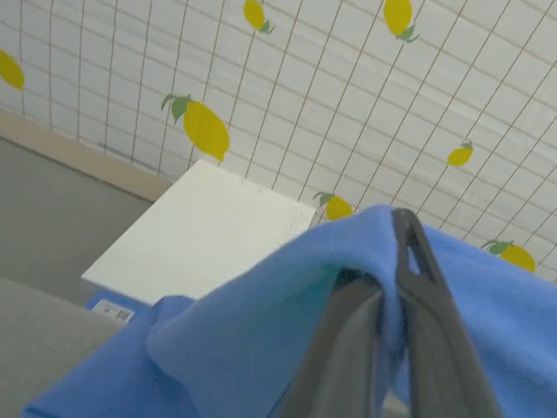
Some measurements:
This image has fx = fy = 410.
Operator: what is distance of the surface at (556, 84) to the camera
Answer in cm.
Robot: 50.3 centimeters
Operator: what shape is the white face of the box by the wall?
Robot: It's a flat four-sided shape, roughly rectangular.
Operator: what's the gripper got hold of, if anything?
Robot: a blue cloth
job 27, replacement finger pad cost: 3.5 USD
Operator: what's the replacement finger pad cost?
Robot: 3.5 USD
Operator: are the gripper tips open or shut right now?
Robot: The tips are pinched shut.
Operator: Could you estimate how far the white box at pixel (199, 238) is from the camera in cm?
Robot: 64.2 centimeters
Operator: From where this photo was taken, how far away is the lemon-print wall at pixel (308, 72) in cm?
Robot: 61.0 centimeters
